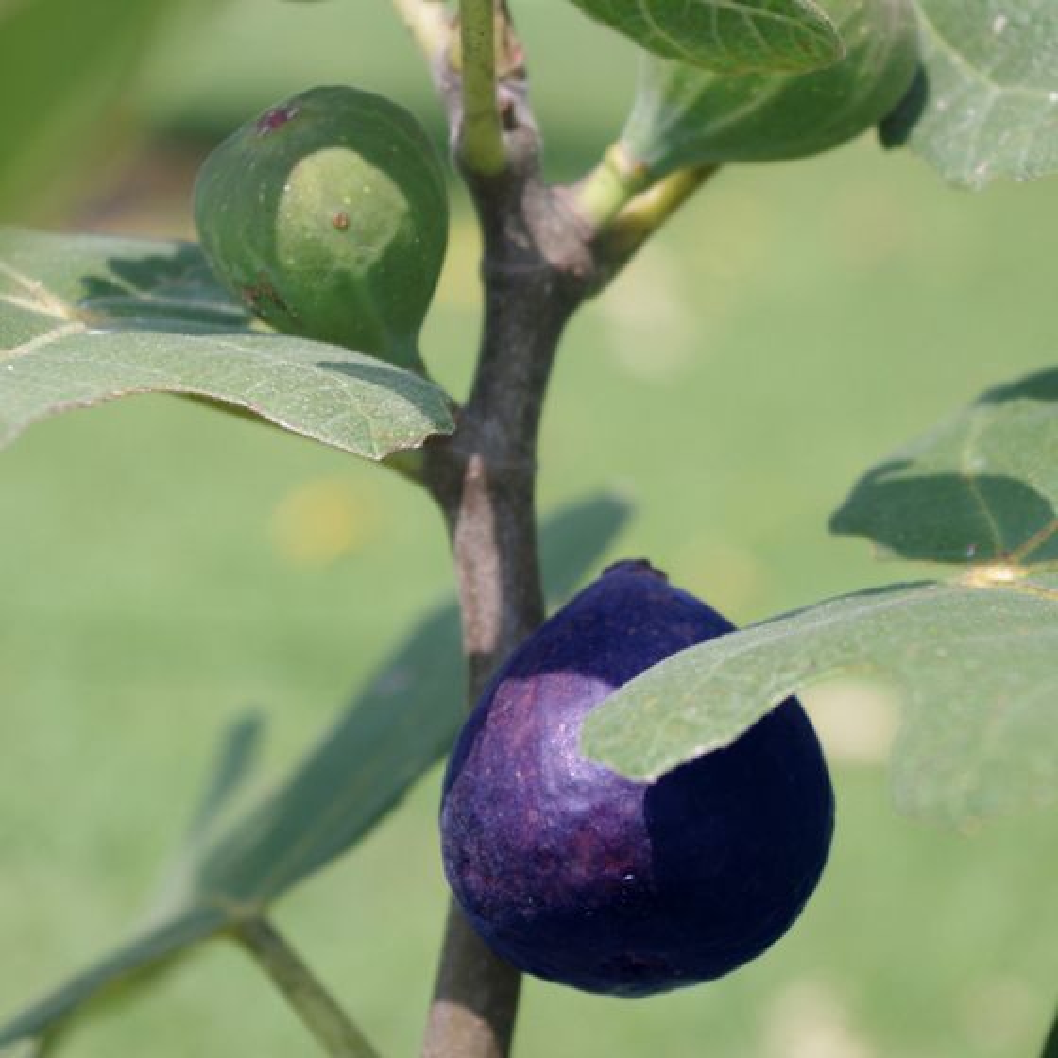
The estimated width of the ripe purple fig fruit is 0.046 metres.
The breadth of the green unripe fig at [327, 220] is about 0.031 metres.
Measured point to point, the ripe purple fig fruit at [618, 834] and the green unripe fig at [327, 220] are 0.084 metres apart.
